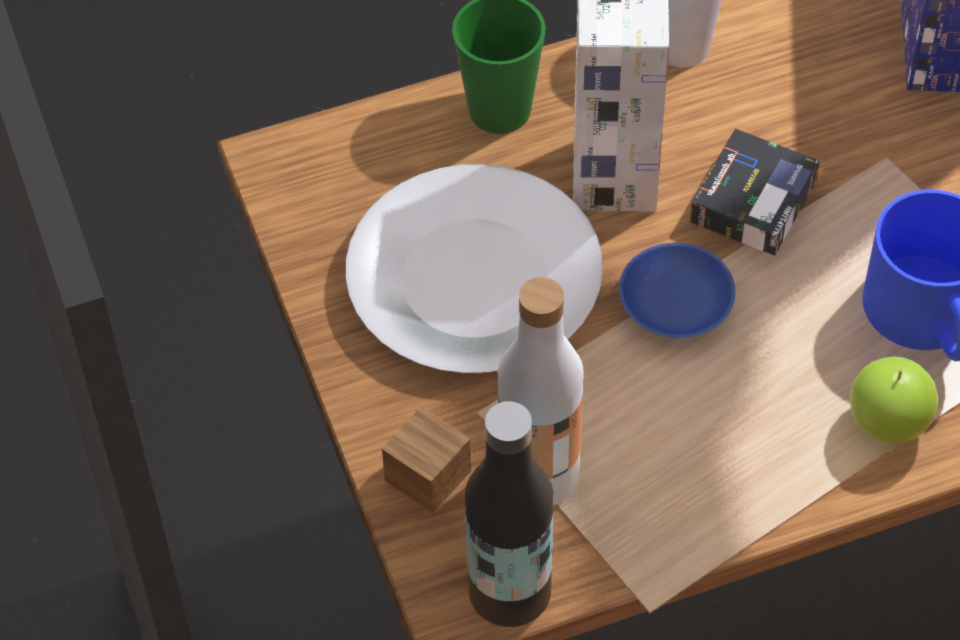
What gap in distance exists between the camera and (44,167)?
3.988ft

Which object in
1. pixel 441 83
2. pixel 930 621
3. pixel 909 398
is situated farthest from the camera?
pixel 930 621

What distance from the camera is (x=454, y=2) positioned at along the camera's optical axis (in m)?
2.879

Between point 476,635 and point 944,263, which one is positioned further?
point 944,263

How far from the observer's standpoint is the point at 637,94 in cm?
176.7

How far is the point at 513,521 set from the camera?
1558mm

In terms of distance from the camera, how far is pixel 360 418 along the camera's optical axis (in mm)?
1780

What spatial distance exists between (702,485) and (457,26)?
1.394 ft

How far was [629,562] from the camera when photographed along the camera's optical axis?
170.3cm

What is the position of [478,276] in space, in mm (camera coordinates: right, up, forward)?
(-1, 34, 1848)

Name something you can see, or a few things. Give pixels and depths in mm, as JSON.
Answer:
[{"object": "box", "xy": [754, 191], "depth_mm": 1860}, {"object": "bowl", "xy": [677, 290], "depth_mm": 1835}]

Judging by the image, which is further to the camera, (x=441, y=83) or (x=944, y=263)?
(x=441, y=83)

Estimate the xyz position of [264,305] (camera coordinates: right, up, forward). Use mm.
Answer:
(-242, 16, 2625)

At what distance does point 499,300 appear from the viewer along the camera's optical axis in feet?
6.020

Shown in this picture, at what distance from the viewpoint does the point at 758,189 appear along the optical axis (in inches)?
73.25

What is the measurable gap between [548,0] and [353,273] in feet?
3.674

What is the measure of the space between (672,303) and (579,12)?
0.245m

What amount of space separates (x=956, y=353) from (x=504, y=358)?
363 mm
